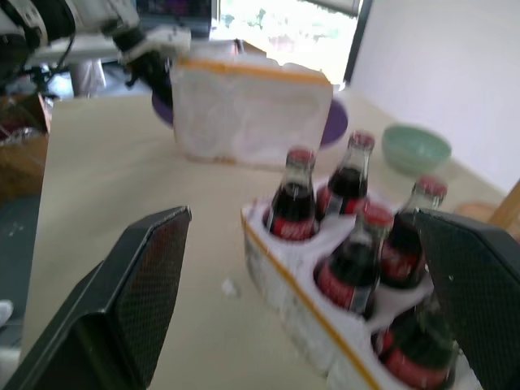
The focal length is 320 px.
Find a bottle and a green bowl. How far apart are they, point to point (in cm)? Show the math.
Bottle: pixel (338, 197), depth ≈ 37.6 cm
Green bowl: pixel (414, 150), depth ≈ 66.6 cm
Offset across the image ≈ 25.4 cm
Depth offset = 66.6 - 37.6 = 29.0 cm
Total distance = √(offset across the image² + depth offset²) = √(25.4² + 29.0²) = 38.6 cm
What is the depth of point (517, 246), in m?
0.068
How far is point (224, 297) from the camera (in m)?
0.387
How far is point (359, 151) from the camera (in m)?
0.351
